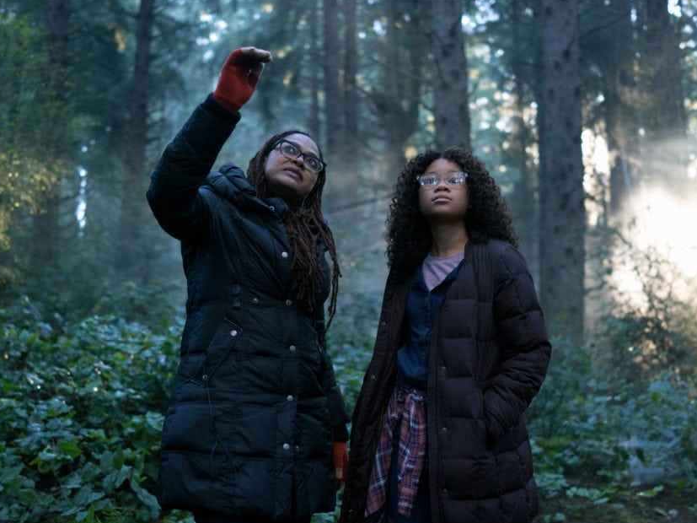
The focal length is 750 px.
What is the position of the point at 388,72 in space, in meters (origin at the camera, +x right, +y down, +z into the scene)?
(0.99, -4.62, 18.44)

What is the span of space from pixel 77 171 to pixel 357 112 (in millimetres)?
8183

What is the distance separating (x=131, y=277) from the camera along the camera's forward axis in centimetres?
1741

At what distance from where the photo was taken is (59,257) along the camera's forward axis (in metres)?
13.8

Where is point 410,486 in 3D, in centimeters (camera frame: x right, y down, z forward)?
(27, 97, 323)

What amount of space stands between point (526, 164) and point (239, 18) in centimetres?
1882

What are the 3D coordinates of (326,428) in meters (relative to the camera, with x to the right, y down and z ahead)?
(-0.09, 0.71, 3.18)

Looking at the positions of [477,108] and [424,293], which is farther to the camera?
[477,108]

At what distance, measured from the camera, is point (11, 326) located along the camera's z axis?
6.27 metres

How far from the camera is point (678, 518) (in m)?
5.51

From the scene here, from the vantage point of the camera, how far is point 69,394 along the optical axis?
5674 mm

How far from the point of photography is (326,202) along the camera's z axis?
725 inches

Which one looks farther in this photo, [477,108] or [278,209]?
[477,108]

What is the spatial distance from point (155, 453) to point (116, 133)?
14.7 meters

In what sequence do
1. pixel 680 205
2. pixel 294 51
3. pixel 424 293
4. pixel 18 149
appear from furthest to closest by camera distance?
pixel 294 51
pixel 680 205
pixel 18 149
pixel 424 293

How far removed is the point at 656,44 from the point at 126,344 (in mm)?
14457

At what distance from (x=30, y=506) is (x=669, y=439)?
4697mm

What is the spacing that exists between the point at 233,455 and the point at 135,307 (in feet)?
31.8

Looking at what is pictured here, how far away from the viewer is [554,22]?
12.5 meters

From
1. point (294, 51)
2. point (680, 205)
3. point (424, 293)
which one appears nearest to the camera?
point (424, 293)

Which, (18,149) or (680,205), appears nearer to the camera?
(18,149)

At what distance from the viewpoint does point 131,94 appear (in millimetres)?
18164

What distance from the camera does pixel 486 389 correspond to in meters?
3.25
